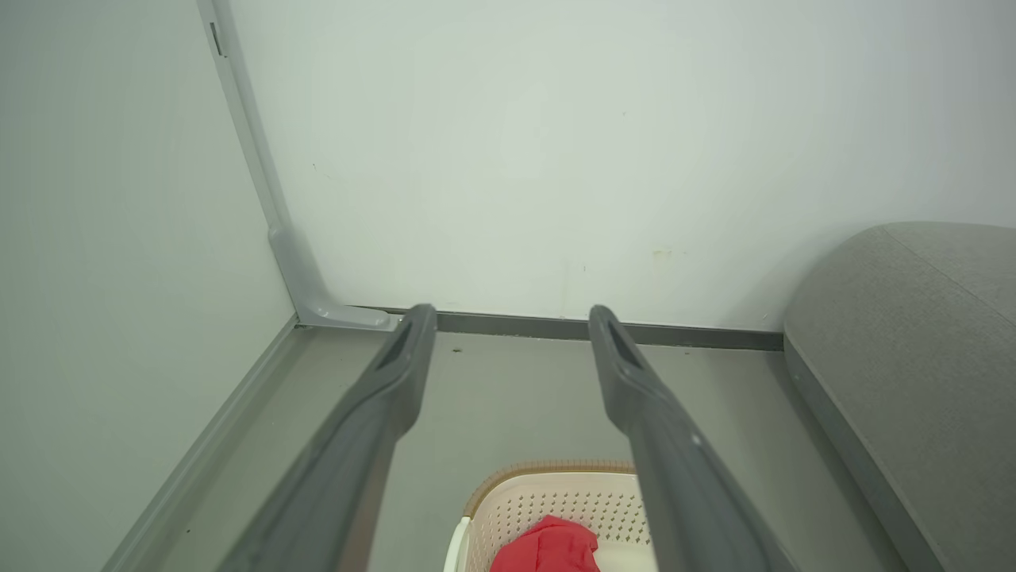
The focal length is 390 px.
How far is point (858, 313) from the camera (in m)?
0.538
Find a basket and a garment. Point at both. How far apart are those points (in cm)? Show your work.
Basket: at (583, 491), depth ≈ 46.5 cm
Garment: at (556, 546), depth ≈ 46.5 cm
Difference across the image ≈ 7.6 cm
Depth difference = 46.5 − 46.5 = 0.0 cm
Total distance = √(difference across the image² + depth difference²) = √(7.6² + 0.0²) = 7.6 cm
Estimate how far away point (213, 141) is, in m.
0.496
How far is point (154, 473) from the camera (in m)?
0.441
